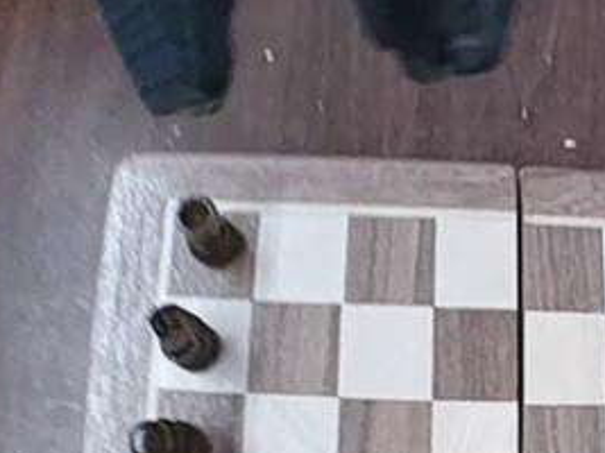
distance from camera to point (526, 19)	0.307 m
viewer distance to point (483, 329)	0.242 m
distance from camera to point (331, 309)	0.249 m
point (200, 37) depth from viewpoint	0.066 m
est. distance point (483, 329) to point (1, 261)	0.188 m
